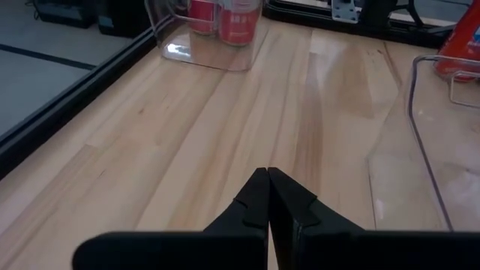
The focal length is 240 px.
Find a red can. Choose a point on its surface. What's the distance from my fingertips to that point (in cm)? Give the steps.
Where the fingertips would meet: at (264, 180), depth ≈ 11.0 cm
Red can: at (235, 29), depth ≈ 37.4 cm
Ahead = object depth − fingertip depth = 37.4 − 11.0 = 26.4 cm
Right of the fingertips ≈ -1.9 cm
Down from the fingertips ≈ -18.6 cm
Total distance = √(ahead² + right² + down²) = √(26.4² + (-1.9)² + (-18.6)²) = 32.4 cm
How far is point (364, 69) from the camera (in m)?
0.396
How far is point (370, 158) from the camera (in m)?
0.262
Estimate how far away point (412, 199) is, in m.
0.230
